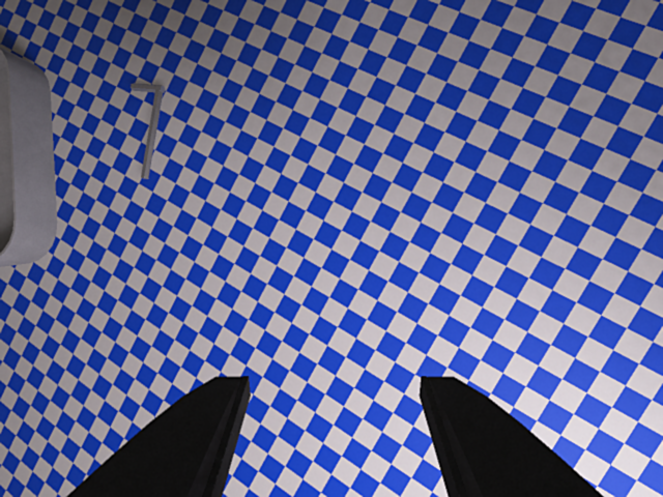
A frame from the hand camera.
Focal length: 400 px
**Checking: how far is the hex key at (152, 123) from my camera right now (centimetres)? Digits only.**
32.3

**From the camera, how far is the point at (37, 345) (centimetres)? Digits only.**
34.9

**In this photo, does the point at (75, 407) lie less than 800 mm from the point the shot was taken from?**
Yes

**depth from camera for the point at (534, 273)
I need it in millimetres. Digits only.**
257

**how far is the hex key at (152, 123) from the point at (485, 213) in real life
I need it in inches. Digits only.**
10.5

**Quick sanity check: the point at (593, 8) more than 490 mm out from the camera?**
No

